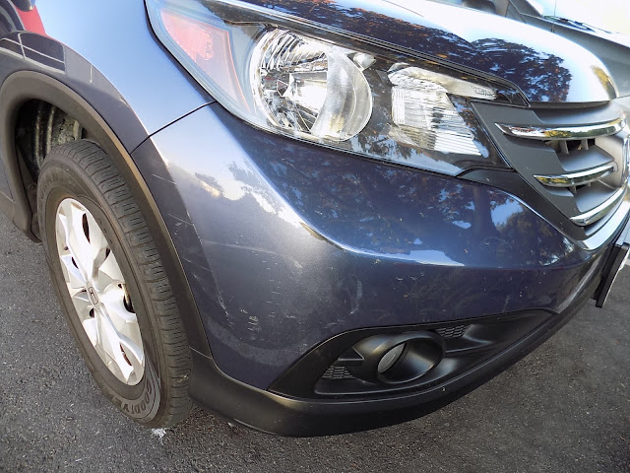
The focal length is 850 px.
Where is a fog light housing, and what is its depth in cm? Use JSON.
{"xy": [397, 357], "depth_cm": 153.9}
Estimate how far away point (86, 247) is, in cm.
172.1
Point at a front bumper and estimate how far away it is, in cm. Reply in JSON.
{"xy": [342, 265], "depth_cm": 138.2}
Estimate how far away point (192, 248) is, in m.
1.446
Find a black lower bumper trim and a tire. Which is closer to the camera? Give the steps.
Black lower bumper trim: at (349, 408), depth ≈ 154.1 cm
Tire: at (112, 286), depth ≈ 170.0 cm
Comparison: 154.1 < 170.0
Closer to the camera: black lower bumper trim
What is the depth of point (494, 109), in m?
1.521
